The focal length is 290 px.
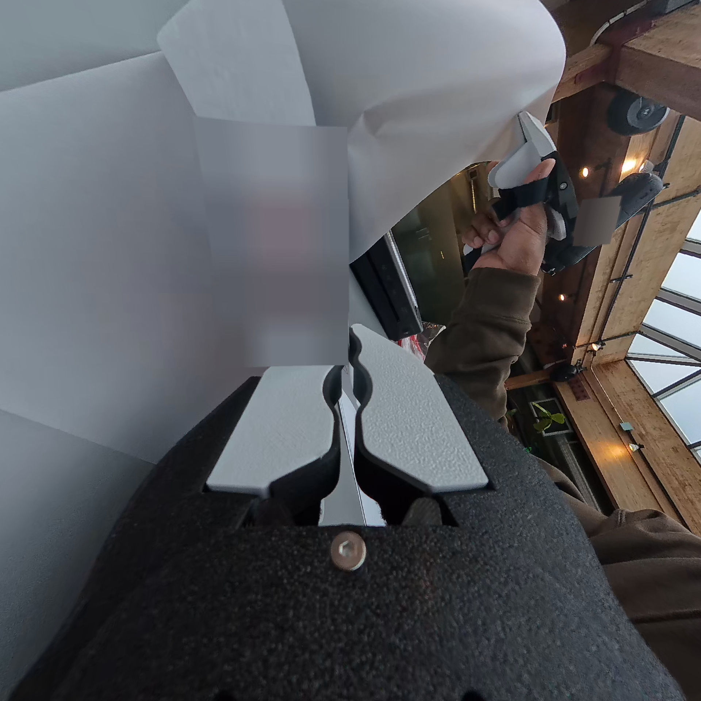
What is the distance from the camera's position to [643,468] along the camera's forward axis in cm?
441.1

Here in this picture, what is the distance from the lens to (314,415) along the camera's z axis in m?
0.080

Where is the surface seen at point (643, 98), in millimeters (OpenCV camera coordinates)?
(2081, -1788, 2089)

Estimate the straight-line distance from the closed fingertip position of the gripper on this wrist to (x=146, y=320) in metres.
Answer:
0.085

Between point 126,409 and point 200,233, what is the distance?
0.104 meters

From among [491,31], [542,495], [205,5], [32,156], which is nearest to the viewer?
[542,495]

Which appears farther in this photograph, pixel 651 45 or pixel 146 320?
pixel 651 45

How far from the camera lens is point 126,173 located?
0.418 feet

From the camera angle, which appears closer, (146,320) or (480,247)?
(146,320)

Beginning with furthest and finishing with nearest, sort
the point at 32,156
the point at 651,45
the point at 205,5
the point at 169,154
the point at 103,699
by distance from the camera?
1. the point at 651,45
2. the point at 169,154
3. the point at 205,5
4. the point at 32,156
5. the point at 103,699

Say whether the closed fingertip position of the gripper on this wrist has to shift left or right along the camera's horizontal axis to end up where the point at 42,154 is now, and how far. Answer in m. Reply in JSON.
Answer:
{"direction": "left", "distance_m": 0.103}

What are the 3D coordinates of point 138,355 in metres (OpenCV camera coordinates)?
(-0.080, 0.002, 0.110)

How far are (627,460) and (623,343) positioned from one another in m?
1.887

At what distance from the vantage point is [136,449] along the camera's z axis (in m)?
0.100

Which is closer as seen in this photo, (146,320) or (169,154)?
(146,320)

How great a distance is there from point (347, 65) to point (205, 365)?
20.8cm

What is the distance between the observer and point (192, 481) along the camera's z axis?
0.212 ft

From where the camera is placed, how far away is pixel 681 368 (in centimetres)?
454.9

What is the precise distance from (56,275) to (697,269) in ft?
19.012

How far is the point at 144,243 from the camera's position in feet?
0.415

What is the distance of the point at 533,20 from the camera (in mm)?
217

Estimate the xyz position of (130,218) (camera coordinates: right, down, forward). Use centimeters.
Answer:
(-9.2, -5.6, 12.4)

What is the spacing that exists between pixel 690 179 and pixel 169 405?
4592 mm

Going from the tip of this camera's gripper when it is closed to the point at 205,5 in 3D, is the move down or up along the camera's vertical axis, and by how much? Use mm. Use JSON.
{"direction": "up", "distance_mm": 137}

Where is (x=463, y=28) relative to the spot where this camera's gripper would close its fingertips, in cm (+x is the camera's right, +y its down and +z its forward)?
(8.7, -23.5, 7.9)

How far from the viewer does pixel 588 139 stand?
346.5 cm

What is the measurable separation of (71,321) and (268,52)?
0.120 metres
